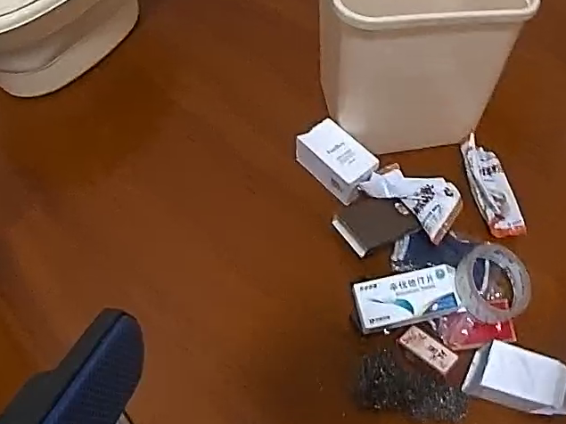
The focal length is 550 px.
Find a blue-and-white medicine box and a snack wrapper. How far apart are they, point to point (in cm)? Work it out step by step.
Blue-and-white medicine box: at (406, 294), depth ≈ 56.3 cm
Snack wrapper: at (493, 185), depth ≈ 71.8 cm
Offset in the image plane ≈ 16.6 cm
Depth offset = 71.8 - 56.3 = 15.5 cm
Total distance = √(offset in the image plane² + depth offset²) = √(16.6² + 15.5²) = 22.7 cm
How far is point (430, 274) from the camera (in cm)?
57.8
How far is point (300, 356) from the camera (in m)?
0.577
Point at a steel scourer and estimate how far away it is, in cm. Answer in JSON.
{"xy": [406, 386], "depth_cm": 54.2}
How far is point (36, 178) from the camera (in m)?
0.673
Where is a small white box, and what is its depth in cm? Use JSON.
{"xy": [333, 159], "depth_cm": 67.1}
